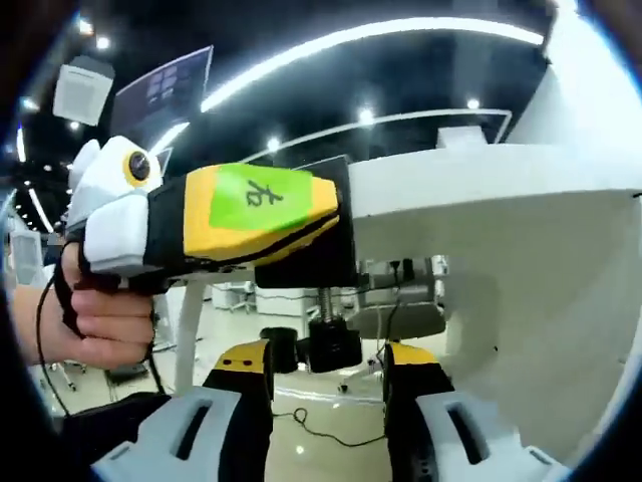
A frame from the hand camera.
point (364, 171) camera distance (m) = 0.08
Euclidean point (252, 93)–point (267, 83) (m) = 0.27
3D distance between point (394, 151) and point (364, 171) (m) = 4.00
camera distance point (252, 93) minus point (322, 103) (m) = -0.35
